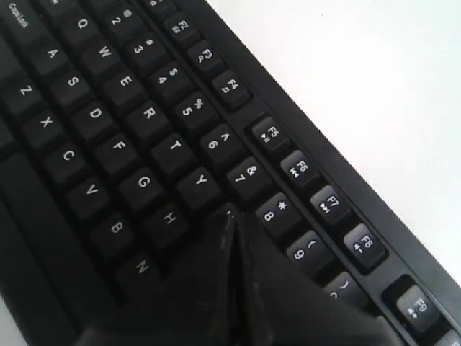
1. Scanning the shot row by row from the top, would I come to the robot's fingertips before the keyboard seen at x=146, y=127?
No.
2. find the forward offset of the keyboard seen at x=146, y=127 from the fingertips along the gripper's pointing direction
Something like 4.6cm.
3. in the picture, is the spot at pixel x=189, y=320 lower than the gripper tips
Yes.
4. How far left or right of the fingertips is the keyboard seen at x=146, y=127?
From here, 3.7cm to the left.
